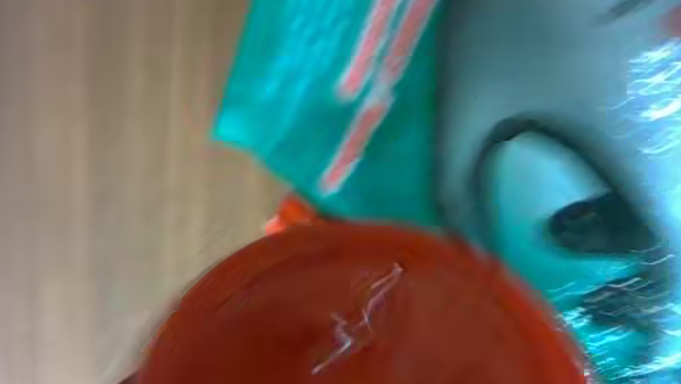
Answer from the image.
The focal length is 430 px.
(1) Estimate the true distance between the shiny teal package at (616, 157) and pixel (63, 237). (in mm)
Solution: Around 295 mm.
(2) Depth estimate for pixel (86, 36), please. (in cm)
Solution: Around 23.6 cm.
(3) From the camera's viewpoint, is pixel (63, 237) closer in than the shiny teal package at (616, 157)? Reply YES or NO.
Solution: NO.
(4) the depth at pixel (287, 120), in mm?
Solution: Around 157 mm.
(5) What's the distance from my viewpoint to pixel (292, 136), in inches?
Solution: Around 6.2 in.
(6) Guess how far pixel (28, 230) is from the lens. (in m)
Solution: Around 0.291 m.
